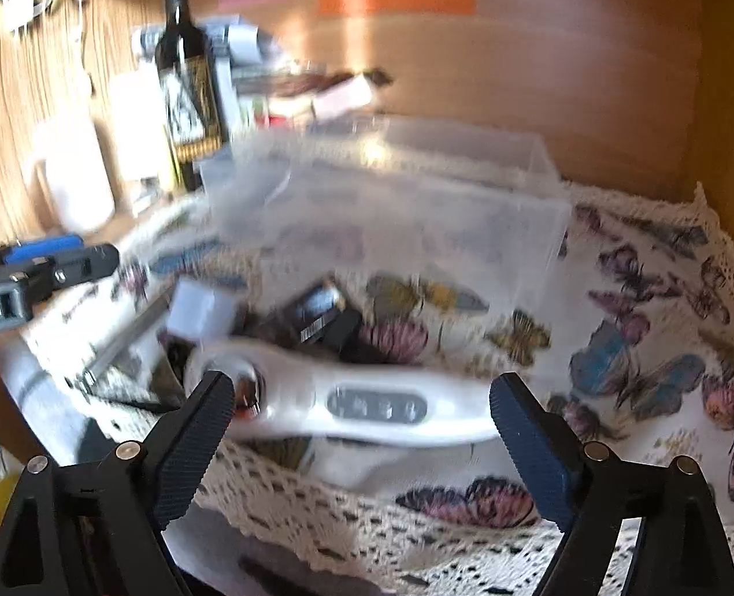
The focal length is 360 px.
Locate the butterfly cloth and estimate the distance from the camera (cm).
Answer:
(653, 364), 16.7 cm

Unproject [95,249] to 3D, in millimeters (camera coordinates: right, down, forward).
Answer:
(-138, -24, 142)

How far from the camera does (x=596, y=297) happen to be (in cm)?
21.9

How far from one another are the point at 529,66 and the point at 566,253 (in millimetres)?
256

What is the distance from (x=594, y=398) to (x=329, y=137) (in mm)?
358

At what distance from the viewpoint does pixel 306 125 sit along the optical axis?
0.350 meters

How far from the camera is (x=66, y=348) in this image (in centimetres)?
18.3

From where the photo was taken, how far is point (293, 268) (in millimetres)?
249

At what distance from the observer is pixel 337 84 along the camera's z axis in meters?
0.370

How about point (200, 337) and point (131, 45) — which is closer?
point (200, 337)

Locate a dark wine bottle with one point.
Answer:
[188, 75]

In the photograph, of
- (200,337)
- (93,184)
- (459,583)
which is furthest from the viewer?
(93,184)

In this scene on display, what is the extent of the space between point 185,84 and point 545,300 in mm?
400

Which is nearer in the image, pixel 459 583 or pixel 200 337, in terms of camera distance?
pixel 459 583

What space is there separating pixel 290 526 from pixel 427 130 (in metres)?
0.330

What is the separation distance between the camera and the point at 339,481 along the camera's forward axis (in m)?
0.134

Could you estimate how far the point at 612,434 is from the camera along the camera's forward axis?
5.45 inches

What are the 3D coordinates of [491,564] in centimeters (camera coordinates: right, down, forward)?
(4.6, 10.0, 10.0)

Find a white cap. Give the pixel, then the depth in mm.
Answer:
(200, 306), 170 mm

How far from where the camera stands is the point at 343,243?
0.862 ft

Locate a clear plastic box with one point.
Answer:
(405,197)
